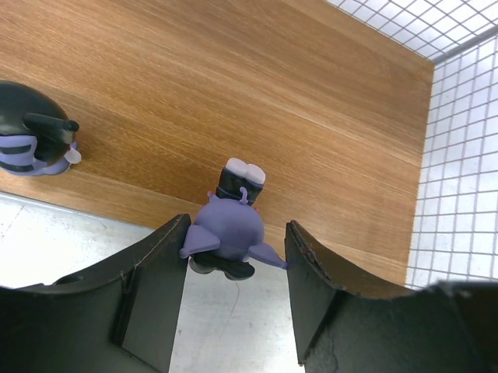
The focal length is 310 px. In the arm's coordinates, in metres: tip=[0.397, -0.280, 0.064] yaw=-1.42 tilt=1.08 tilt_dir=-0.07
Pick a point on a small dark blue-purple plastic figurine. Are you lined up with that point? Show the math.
Small dark blue-purple plastic figurine: at (226, 236)
Going straight down, the gripper lands at: (237, 225)
Gap right in the image ≈ -0.009 m
Gap up in the image ≈ -0.006 m
Image right, in the arm's axes = (cos(yaw), sin(yaw)) = (cos(-1.42), sin(-1.42)) = (0.150, -0.989)
Image up, in the arm's axes = (-sin(yaw), cos(yaw)) = (0.989, 0.150)
Move = gap right · image right + gap up · image up = -0.009 · (0.150, -0.989) + (-0.006) · (0.989, 0.150) = (-0.007, 0.008) m
New position = tip + move = (0.397, -0.280) + (-0.007, 0.008) = (0.390, -0.272) m
Length of the move = √((-0.007)² + 0.008²) = 0.011 m
Lined up (within 0.02 m)? 0.011 < 0.02, so yes
